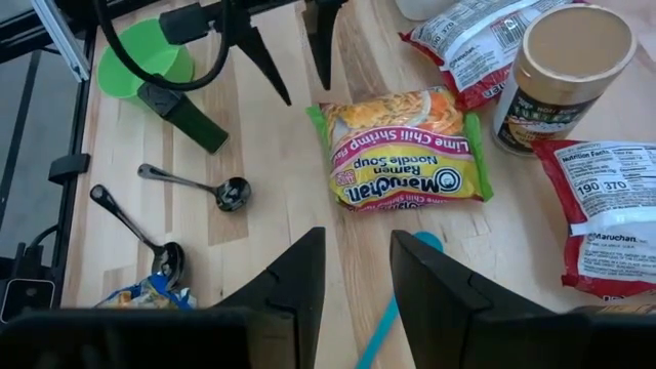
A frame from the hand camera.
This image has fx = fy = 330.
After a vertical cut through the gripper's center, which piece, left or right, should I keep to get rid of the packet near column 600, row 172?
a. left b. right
a
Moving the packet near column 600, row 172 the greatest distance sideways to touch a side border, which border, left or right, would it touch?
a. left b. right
a
